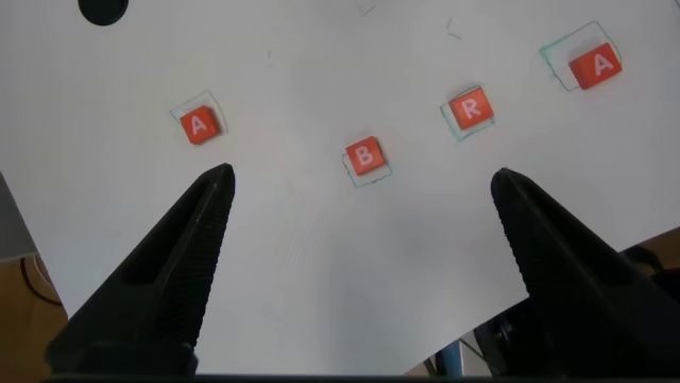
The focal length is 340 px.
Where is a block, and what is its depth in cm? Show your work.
Pixel: (596, 65)
Edges: (588, 52), (603, 80)
Span in the image = sqrt((603 - 588)**2 + (80 - 52)**2) = 32 px
True span ~ 2.9 cm
Depth = focal length * true span / span in the image = 340 * 2.9 / 32 = 30.8 cm
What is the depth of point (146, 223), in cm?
37.2
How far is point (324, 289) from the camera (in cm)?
35.4
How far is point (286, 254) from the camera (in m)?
0.357
